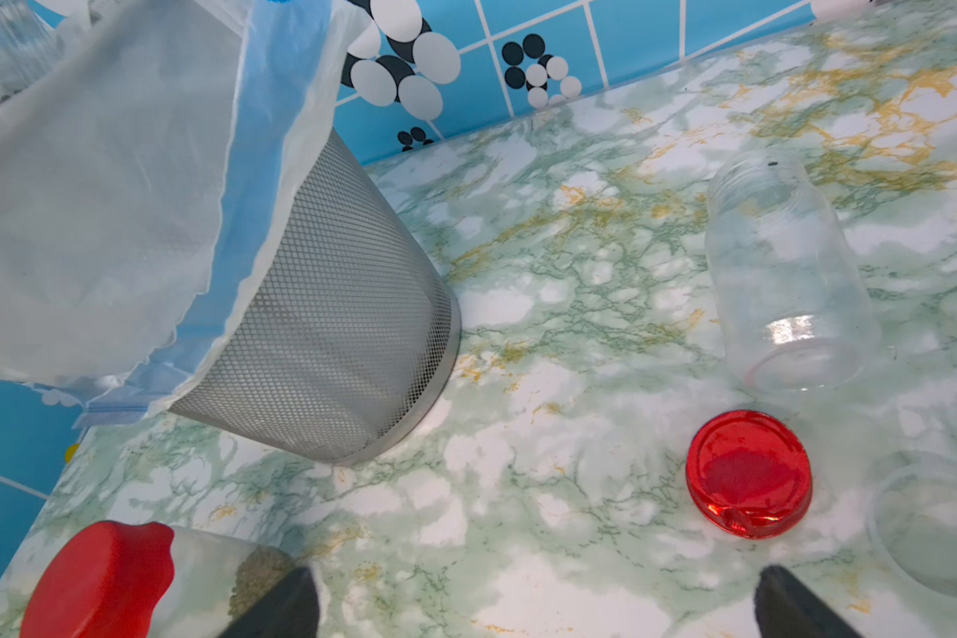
[INFO] tool tip to the red lid at (104,585): 26.3 centimeters
